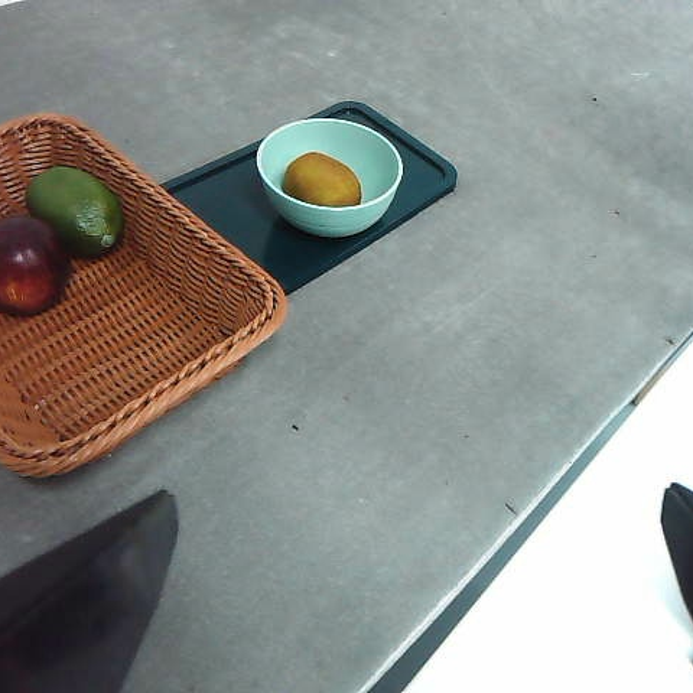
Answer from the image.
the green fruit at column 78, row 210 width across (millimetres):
48
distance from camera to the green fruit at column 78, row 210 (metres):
0.473
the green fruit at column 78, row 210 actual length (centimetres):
7.3
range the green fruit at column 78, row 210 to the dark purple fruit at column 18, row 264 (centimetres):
6.2
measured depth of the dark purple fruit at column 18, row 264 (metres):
0.434
